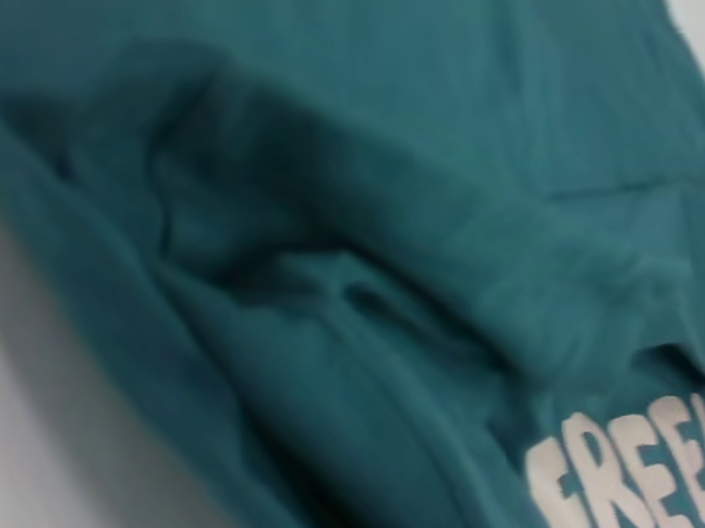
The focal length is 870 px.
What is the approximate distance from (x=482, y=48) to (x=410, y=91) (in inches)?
2.60

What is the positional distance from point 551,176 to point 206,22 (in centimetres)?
18.9

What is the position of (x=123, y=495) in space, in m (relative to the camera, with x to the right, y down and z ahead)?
(-0.053, 0.053, 0.199)

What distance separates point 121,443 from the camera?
203 mm

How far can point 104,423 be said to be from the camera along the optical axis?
0.661ft

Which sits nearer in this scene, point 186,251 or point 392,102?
point 186,251

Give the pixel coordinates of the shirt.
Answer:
[366, 154]

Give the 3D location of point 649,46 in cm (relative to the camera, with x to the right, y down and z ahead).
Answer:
(17.2, -12.6, 52.5)

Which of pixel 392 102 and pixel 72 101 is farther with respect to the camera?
pixel 392 102

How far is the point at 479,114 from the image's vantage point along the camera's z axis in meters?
0.366

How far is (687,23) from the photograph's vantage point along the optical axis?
1.980 ft

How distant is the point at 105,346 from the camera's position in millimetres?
207

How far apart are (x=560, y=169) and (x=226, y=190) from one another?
206mm

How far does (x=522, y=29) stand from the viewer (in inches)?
16.39

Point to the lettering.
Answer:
(632,491)

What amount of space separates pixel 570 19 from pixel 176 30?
274 millimetres

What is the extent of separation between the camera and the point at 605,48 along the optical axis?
1.577 feet

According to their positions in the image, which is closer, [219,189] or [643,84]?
[219,189]

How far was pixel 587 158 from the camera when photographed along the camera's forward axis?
0.426 metres
